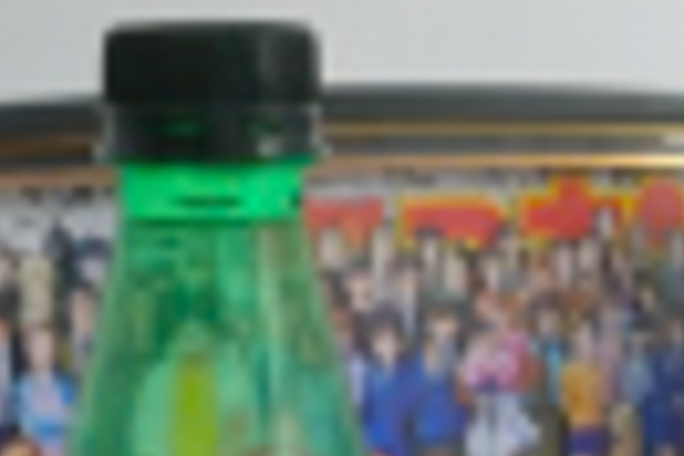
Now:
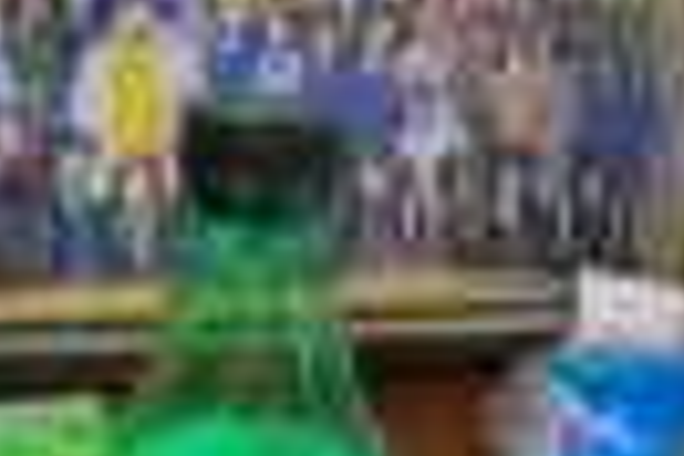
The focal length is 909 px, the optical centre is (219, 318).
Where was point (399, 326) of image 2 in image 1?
out of view
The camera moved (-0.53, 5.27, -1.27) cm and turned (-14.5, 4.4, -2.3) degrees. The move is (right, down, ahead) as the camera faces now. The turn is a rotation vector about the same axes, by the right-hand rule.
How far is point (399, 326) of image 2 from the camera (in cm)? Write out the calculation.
In image 1: out of view, so can't triangulate
Depth by eye ≈ 57.0 cm
